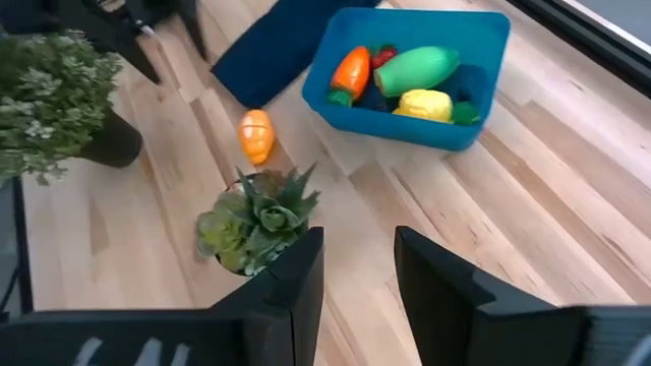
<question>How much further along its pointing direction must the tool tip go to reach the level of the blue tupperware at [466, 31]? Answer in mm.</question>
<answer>275</answer>
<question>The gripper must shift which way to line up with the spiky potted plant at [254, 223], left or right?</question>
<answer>left</answer>
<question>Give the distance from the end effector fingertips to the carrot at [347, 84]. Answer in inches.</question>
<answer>11.6</answer>
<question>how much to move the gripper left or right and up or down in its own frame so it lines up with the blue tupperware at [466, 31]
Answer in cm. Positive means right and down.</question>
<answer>(12.6, -8.4)</answer>
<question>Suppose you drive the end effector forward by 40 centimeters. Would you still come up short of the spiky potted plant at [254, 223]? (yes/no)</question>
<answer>no</answer>
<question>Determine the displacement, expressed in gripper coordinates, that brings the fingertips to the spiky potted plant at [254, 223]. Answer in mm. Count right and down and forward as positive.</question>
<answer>(-79, 78, 163)</answer>
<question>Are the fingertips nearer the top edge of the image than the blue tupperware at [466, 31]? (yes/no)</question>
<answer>no</answer>
